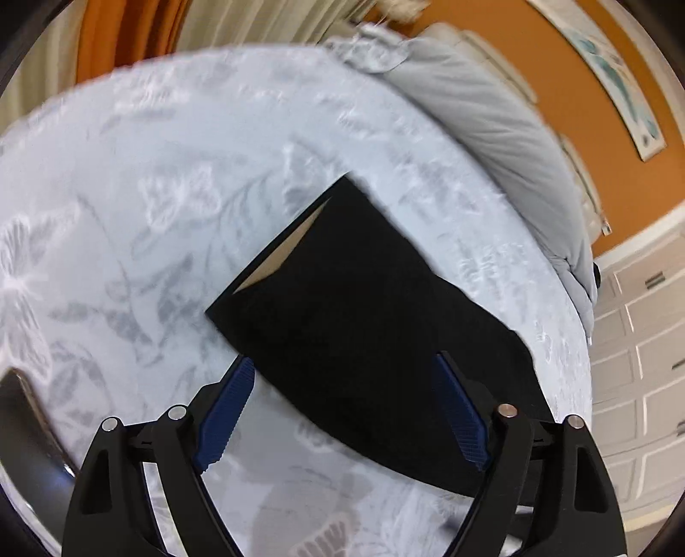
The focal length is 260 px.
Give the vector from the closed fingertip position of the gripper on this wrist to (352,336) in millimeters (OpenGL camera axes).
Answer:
(6, 0, -52)

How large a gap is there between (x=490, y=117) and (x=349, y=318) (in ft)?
2.29

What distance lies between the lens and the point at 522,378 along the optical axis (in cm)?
29.4

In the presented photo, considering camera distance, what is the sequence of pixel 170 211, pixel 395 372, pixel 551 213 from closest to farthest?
pixel 170 211 < pixel 395 372 < pixel 551 213

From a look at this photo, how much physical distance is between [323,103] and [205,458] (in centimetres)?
41.5

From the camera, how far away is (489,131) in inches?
21.32

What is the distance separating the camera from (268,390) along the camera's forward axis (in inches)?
5.87

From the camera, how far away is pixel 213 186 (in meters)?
0.18

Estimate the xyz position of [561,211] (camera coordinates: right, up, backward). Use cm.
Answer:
(69.2, 24.4, -60.4)

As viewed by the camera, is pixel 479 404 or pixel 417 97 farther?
pixel 417 97

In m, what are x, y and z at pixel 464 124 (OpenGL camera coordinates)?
(0.321, 0.437, -0.555)

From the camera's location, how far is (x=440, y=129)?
595 mm

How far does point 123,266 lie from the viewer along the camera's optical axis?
0.401 ft

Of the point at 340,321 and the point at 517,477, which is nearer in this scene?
the point at 517,477

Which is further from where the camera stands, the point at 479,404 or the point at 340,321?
the point at 340,321

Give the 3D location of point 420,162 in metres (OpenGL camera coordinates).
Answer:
(0.128, 0.211, -0.398)

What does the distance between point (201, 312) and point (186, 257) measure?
1.50 inches

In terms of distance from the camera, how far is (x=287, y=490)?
0.412 feet

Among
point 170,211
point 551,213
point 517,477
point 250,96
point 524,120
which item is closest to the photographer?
point 517,477

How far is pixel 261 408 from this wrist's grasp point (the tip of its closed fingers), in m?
0.06

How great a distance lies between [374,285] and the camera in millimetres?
210

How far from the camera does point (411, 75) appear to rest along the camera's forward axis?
501mm

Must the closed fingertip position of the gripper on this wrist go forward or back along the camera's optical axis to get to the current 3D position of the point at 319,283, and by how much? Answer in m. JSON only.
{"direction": "forward", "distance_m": 0.054}

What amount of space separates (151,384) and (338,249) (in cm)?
16.0

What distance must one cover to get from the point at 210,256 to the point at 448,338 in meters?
0.21

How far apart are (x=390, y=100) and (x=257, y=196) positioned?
482 mm

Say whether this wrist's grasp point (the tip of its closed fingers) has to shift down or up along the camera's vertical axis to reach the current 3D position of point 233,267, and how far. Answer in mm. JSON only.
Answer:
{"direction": "up", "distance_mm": 48}
